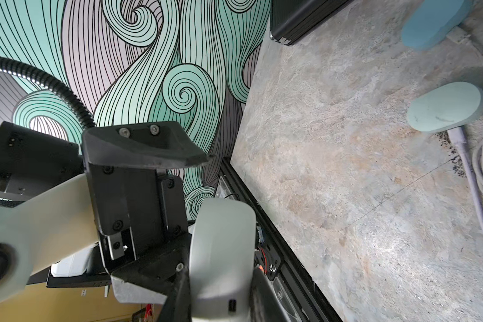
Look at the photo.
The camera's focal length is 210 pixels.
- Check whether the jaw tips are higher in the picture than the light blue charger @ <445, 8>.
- No.
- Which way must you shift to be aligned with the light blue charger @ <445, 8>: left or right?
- Easy: right.
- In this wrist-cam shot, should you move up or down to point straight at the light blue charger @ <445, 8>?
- In the picture, up.
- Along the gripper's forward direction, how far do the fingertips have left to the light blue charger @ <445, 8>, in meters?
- Around 0.214 m forward.
